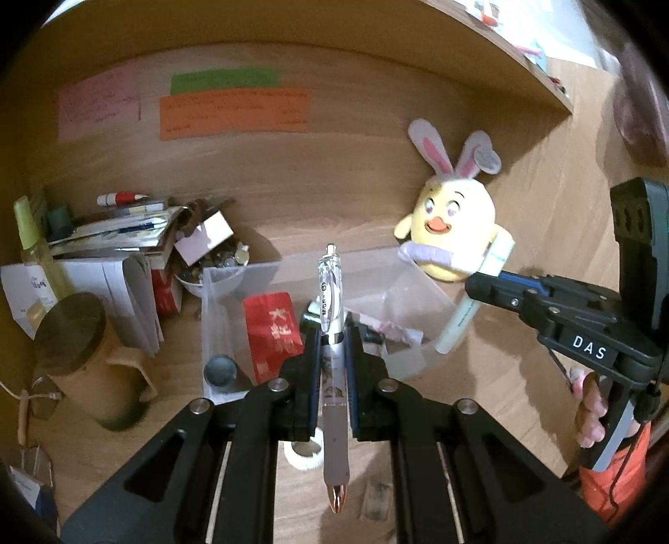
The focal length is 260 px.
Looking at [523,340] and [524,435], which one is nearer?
[524,435]

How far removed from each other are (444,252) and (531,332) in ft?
0.72

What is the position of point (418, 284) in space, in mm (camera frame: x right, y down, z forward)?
(108, 19, 318)

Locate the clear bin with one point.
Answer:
(427, 289)

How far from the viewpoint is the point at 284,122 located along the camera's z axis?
0.31m

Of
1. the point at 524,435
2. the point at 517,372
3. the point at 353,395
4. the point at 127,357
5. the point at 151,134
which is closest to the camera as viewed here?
the point at 353,395

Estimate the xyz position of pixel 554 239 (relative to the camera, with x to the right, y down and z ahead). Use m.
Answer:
(0.347, -0.048, 0.291)

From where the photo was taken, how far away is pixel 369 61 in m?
0.29

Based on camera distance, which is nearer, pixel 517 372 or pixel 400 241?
pixel 517 372

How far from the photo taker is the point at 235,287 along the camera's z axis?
287mm

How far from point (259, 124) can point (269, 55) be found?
0.339 ft

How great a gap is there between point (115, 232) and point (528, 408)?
0.53m

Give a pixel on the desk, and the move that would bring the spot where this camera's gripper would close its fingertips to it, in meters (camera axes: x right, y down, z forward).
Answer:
(481, 377), offset (0.186, 0.100, 0.135)

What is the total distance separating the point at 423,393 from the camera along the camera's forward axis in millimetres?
248

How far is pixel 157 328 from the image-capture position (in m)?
0.25

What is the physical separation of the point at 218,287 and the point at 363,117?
1.043 ft

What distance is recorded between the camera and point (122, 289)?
17.9 centimetres

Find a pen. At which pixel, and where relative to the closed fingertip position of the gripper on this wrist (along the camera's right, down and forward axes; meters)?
(333, 335), offset (0.000, -0.004, -0.012)

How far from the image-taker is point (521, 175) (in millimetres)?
325

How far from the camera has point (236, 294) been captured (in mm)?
293
